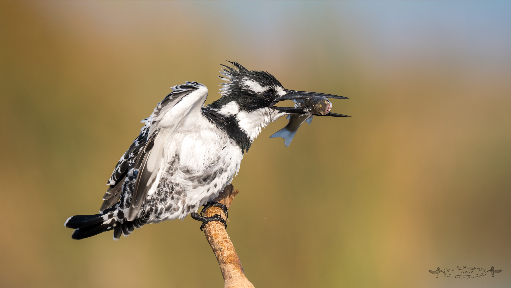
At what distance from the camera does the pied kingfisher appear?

11.9 in.

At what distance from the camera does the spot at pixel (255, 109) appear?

13.1 in.

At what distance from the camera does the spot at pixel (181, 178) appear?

12.0 in.

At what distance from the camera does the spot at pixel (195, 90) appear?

10.5 in.

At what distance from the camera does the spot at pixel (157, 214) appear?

12.2 in.

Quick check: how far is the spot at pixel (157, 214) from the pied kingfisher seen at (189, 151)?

2.1 in.

